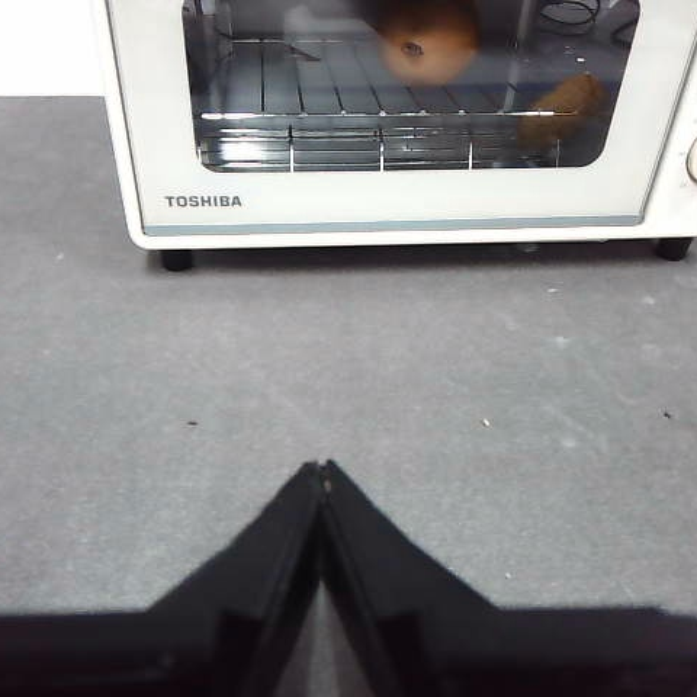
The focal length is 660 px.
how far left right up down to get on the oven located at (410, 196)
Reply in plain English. Just 51 mm to the right and 21 mm up.
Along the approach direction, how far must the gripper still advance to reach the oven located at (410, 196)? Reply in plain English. 281 mm ahead.
